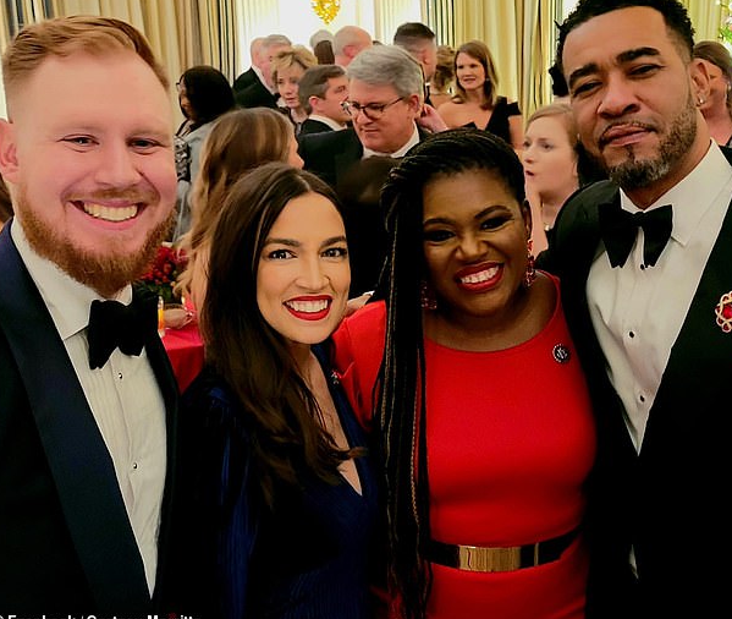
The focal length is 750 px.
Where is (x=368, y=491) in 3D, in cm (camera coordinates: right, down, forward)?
(1, 36, 150)

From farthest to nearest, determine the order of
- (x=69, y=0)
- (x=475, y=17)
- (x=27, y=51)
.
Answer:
1. (x=475, y=17)
2. (x=69, y=0)
3. (x=27, y=51)

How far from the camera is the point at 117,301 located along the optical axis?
1.19m

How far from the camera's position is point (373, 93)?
10.6 ft

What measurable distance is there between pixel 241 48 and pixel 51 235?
784 centimetres

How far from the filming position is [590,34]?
1582 mm

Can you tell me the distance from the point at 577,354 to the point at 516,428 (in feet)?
0.79

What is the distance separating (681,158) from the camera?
1.53 m

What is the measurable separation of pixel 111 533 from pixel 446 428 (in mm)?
725

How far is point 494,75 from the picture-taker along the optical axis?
506cm

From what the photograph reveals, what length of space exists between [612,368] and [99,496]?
3.52ft

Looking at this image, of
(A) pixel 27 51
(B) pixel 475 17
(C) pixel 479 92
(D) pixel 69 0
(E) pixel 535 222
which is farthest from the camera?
(B) pixel 475 17

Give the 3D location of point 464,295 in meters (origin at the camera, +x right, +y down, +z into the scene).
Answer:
(0.21, -0.03, 1.55)

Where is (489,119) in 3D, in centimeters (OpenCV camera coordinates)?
(83, -127, 497)

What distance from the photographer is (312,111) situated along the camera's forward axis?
435cm

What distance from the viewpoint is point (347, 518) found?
144 cm

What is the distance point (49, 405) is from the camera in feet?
3.42

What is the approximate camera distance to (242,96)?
5733 millimetres

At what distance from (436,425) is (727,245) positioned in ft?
2.21

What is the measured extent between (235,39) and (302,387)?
7462mm

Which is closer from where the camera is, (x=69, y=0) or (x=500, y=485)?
(x=500, y=485)

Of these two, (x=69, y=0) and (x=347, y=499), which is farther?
(x=69, y=0)
